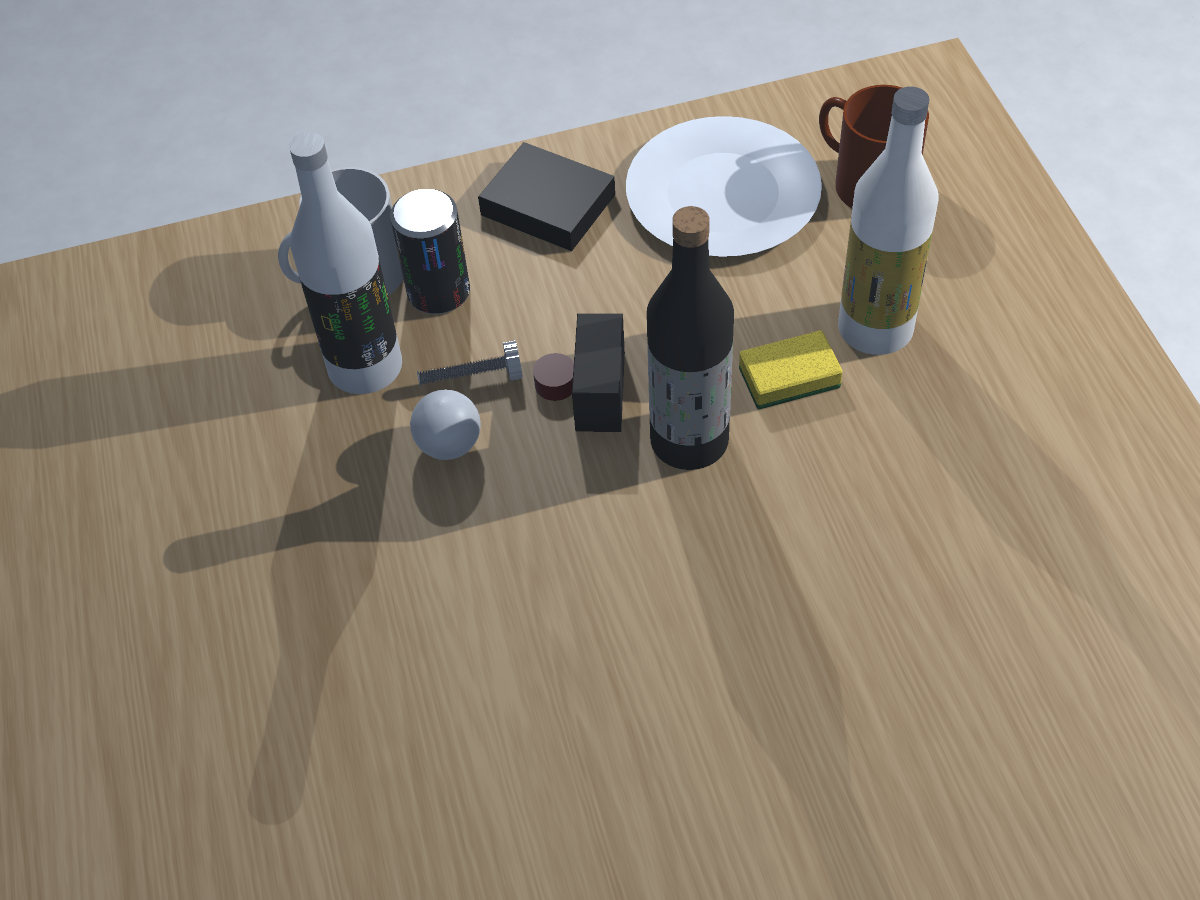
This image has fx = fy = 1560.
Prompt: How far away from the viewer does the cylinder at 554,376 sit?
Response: Approximately 153 cm.

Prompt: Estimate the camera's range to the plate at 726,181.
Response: Approximately 170 cm.

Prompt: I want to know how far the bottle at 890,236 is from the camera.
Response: Approximately 142 cm.

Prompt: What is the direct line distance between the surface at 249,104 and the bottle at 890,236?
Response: Approximately 168 cm.

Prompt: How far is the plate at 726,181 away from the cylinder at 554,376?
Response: Approximately 33 cm.

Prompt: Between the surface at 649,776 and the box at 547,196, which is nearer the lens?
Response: The surface at 649,776.

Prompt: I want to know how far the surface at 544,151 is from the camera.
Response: Approximately 170 cm.

